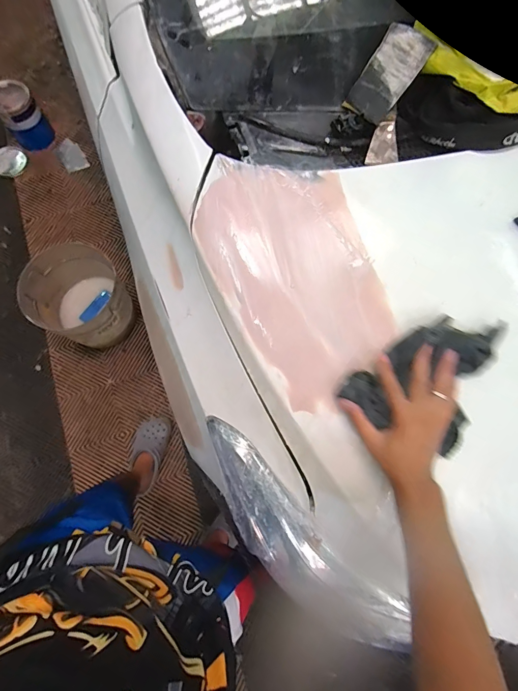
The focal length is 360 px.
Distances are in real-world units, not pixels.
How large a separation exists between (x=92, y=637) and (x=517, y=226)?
27.00 inches

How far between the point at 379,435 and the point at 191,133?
478 millimetres

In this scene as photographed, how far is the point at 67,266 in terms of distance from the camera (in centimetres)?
130.1

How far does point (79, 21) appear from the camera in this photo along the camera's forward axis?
649 mm

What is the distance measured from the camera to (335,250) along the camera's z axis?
495mm

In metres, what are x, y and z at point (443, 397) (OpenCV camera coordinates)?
(0.237, 0.066, 0.460)

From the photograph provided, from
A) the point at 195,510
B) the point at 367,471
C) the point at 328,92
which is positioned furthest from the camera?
the point at 195,510

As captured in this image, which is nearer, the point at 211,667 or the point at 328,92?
the point at 211,667

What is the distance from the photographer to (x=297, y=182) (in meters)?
0.507

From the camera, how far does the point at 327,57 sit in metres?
0.524

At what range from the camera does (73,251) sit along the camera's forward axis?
127.5cm

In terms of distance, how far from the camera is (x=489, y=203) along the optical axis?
505mm

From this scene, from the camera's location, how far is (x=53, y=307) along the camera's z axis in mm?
1370

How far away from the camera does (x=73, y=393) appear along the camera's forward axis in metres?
1.393

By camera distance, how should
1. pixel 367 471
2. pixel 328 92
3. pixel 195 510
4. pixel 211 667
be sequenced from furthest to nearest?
pixel 195 510 → pixel 328 92 → pixel 367 471 → pixel 211 667

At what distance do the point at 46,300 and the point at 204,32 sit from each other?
3.675 ft

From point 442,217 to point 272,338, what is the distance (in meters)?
0.296

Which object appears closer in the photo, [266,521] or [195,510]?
[266,521]

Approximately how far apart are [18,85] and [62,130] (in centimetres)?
24.4

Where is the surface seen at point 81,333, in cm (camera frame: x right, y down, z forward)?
(-60.0, -4.2, 120.8)

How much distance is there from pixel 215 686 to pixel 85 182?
5.986ft

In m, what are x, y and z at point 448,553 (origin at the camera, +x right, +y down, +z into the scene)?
(0.197, 0.217, 0.373)
